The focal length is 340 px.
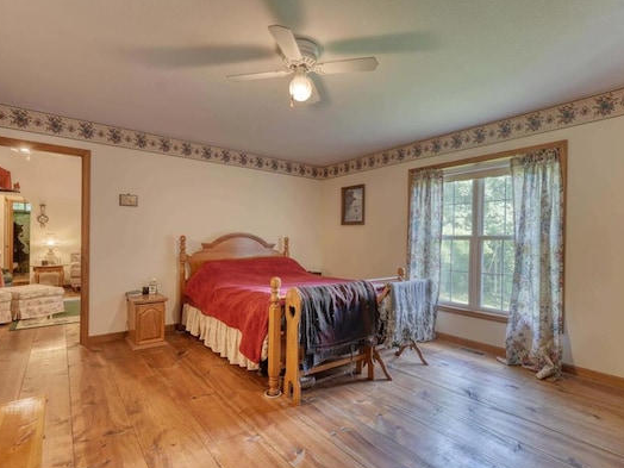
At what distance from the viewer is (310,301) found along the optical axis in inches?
99.4

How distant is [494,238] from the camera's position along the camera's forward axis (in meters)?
3.57

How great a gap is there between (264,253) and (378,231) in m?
1.67

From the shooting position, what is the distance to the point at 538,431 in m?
2.06

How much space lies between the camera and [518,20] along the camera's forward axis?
1.88 metres

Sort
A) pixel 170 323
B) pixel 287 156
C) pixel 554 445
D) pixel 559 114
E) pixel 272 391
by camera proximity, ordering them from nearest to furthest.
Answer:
pixel 554 445
pixel 272 391
pixel 559 114
pixel 170 323
pixel 287 156

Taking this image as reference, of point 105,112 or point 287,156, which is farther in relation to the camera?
point 287,156

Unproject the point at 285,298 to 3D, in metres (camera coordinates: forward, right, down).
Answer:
(2.72, -0.21, 0.52)

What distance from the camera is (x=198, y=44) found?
2.23 m

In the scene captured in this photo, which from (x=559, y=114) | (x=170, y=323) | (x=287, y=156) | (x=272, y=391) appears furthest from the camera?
(x=287, y=156)

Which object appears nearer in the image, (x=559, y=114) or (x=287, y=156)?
(x=559, y=114)

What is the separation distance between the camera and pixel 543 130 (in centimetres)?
314

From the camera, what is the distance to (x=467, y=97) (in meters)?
2.88

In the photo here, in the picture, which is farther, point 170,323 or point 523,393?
point 170,323

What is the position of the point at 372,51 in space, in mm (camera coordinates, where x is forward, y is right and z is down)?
(2262, 405, -1214)

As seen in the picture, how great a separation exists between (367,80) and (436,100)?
0.76 meters

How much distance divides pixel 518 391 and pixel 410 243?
77.4 inches

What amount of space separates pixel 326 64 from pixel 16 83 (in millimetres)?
2667

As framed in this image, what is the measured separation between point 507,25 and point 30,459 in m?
2.82

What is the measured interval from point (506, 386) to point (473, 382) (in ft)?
0.85

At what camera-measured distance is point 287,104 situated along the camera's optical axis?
3.14m

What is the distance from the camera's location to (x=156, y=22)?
6.61 feet

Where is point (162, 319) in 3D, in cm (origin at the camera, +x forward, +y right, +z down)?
(382, -166, 96)
